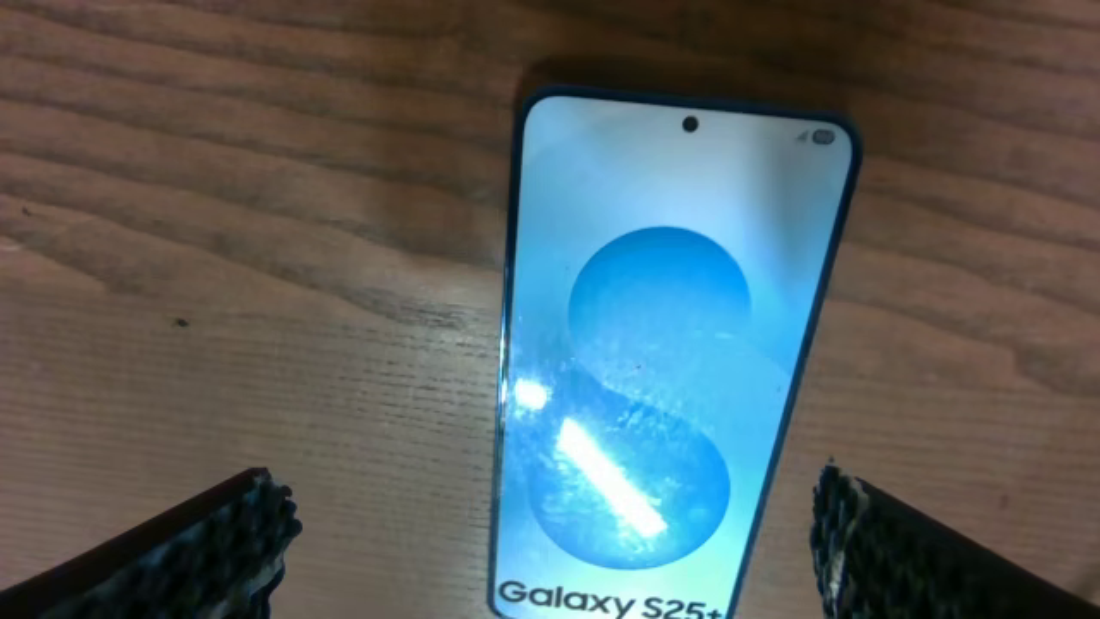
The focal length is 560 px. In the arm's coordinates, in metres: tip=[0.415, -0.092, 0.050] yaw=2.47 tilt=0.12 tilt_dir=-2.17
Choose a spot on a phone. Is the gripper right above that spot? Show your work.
Phone: pixel (681, 195)
Spot straight below the gripper: (552, 380)
Error right in the image ≈ 0.028 m
Error up in the image ≈ 0.047 m
Image right, in the arm's axes = (cos(yaw), sin(yaw)) = (cos(2.47), sin(2.47)) = (-0.783, 0.622)
Image up, in the arm's axes = (-sin(yaw), cos(yaw)) = (-0.622, -0.783)
Move = error right * image right + error up * image up = 0.028 * (-0.783, 0.622) + 0.047 * (-0.622, -0.783) = (-0.051, -0.019) m
New position = tip + move = (0.415, -0.092) + (-0.051, -0.019) = (0.364, -0.111) m
Distance to move = sqrt((-0.051)^2 + (-0.019)^2) = 0.054 m
Lined up (within 0.02 m)? 0.054 >= 0.02, so no
